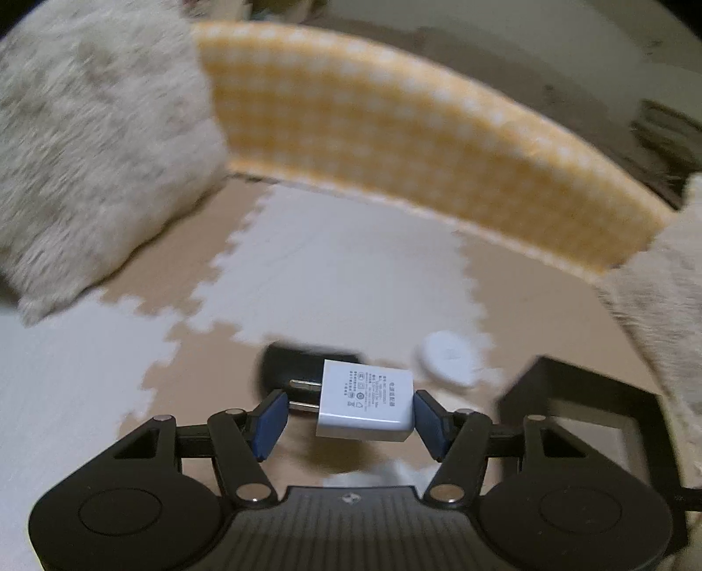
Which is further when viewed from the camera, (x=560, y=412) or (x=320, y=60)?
(x=320, y=60)

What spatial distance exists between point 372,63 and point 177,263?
322mm

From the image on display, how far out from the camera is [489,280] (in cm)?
40.1

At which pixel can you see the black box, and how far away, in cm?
(578,404), 25.0 cm

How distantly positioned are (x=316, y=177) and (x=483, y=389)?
372mm

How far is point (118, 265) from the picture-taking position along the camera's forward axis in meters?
0.256

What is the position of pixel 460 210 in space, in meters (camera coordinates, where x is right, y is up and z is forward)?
(0.169, 0.169, 0.464)

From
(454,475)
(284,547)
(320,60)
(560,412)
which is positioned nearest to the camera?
(284,547)

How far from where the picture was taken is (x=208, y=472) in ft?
0.571

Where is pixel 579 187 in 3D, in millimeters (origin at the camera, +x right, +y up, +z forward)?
(338, 196, 367)

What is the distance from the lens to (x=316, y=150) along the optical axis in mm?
419

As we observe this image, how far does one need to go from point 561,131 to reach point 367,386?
463mm

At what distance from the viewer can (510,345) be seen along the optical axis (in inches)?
12.77

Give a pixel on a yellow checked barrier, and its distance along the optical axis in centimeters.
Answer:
(416, 144), 38.3 centimeters

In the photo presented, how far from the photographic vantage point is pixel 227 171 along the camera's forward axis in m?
0.434

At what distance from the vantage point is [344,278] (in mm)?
334

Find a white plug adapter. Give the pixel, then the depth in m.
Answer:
[367, 406], 0.139 m

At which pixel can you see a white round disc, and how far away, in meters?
(449, 358), 0.268 meters

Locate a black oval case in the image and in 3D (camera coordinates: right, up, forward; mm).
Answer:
(281,366), at (-46, -31, 214)

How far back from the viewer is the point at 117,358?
208 millimetres

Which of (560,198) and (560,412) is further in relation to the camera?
(560,198)

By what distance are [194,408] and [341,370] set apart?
0.122 m
